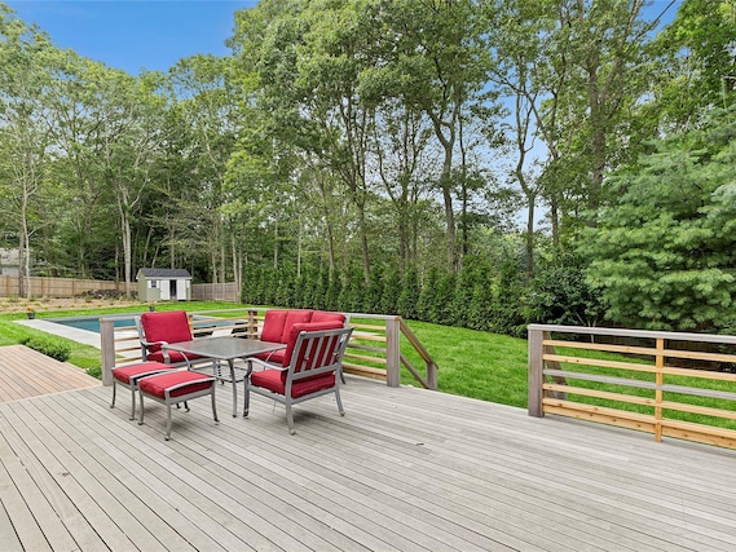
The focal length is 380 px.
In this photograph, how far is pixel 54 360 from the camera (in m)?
6.07

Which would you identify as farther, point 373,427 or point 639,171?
point 639,171

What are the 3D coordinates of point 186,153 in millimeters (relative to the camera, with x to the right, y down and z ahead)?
(-10729, -7256, 22139)

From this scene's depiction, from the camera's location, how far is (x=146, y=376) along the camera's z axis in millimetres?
3343

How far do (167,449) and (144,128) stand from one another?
2289 centimetres

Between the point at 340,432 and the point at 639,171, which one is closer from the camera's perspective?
the point at 340,432

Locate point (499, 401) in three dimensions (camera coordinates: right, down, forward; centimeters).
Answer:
(173, 166, 516)

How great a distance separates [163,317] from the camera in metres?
4.60

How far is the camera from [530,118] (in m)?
13.0

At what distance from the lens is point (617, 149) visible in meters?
9.89

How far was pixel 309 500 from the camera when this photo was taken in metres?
2.16

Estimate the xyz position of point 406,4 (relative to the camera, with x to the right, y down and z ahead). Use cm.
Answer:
(102, -728, 1033)

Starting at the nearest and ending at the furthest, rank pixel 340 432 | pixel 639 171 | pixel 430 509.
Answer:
1. pixel 430 509
2. pixel 340 432
3. pixel 639 171

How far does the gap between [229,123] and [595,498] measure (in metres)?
22.0

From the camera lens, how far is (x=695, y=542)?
1893 millimetres

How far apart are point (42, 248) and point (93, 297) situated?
5973 millimetres

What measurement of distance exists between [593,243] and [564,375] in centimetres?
549

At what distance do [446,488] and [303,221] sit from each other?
18.4 meters

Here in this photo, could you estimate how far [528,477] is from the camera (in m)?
2.46

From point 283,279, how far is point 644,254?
13.7m

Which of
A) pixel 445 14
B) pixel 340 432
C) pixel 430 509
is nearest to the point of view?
pixel 430 509

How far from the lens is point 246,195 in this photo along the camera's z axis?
57.3 ft

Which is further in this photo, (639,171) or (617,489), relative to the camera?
(639,171)
